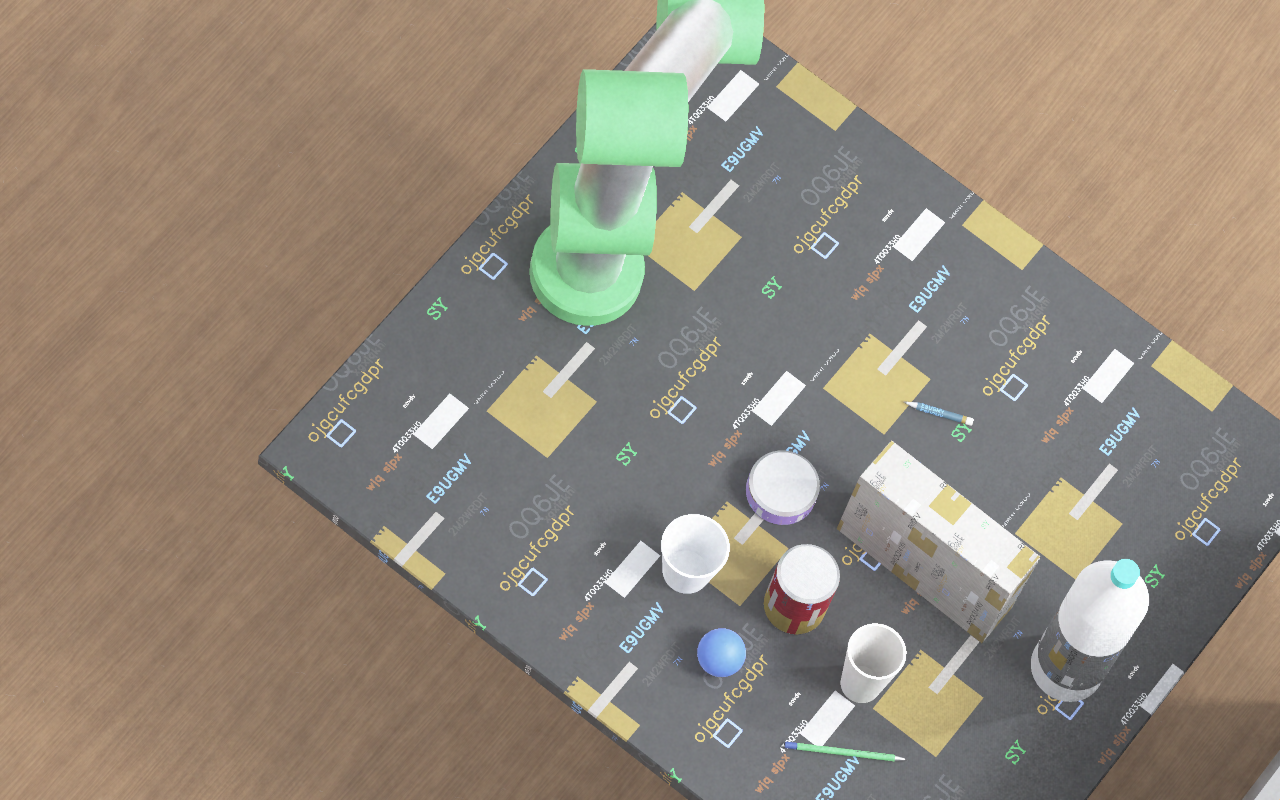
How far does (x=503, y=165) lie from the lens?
6.001 metres

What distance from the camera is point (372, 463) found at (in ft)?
16.862

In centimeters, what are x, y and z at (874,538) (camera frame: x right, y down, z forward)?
(27.7, 16.3, 512.8)

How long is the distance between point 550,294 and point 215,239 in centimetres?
83.3

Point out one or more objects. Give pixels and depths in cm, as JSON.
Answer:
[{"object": "ball", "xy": [721, 652], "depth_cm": 504.0}]

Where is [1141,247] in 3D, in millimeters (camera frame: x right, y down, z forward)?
(701, -213, 6074)

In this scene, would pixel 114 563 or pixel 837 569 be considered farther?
pixel 114 563

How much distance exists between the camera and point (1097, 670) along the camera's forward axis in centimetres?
503.4

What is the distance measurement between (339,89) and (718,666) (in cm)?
132.2

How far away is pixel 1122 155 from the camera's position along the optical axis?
612.9 centimetres

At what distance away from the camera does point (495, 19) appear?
19.982ft

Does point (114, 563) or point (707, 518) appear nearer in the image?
point (707, 518)

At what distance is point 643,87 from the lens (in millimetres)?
4813

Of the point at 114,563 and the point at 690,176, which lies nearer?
the point at 690,176

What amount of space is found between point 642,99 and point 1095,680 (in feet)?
2.907

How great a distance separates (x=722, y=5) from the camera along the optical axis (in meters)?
5.057

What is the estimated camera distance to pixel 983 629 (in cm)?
511.2

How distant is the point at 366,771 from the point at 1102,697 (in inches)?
40.65
